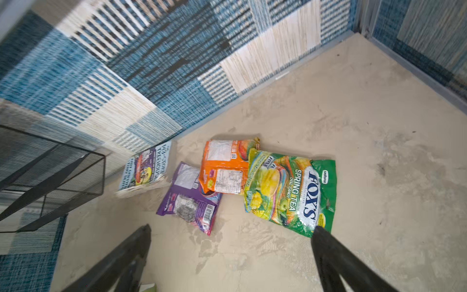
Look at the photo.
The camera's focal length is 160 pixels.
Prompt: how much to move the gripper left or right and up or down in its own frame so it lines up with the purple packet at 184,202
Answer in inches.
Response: Left 4.2 inches, down 7.9 inches

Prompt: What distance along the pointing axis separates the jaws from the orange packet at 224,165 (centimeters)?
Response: 25.7 centimeters

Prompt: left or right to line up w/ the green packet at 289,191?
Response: Right

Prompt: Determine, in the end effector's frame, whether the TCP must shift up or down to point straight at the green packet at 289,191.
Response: Down

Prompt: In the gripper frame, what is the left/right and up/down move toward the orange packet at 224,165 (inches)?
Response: Left 0.4 inches, down 4.9 inches

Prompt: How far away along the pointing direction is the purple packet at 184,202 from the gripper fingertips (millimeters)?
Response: 226 millimeters

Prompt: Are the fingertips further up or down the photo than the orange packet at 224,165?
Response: Down

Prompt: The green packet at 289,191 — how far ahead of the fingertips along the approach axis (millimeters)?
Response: 167 millimeters

